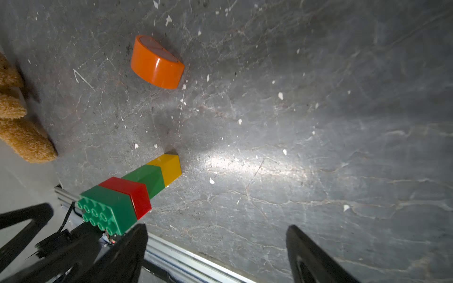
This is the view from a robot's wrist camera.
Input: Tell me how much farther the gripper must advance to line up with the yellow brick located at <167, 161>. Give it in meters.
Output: Looks like 0.134 meters.
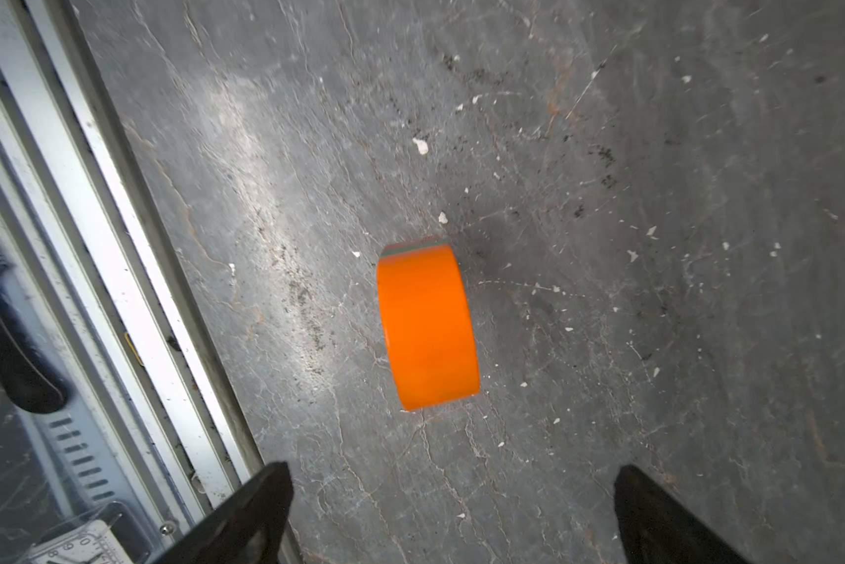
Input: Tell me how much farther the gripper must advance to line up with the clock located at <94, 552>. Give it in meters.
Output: Looks like 0.078 meters.
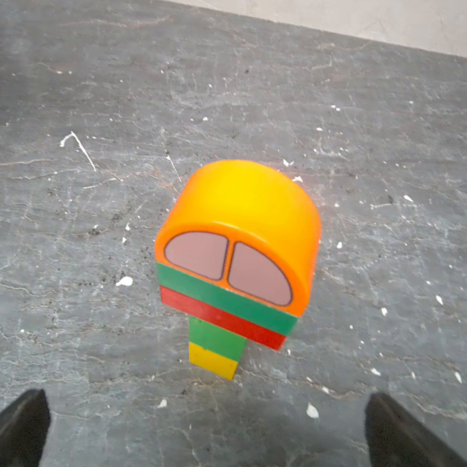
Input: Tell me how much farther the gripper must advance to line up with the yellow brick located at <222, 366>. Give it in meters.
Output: Looks like 0.087 meters.
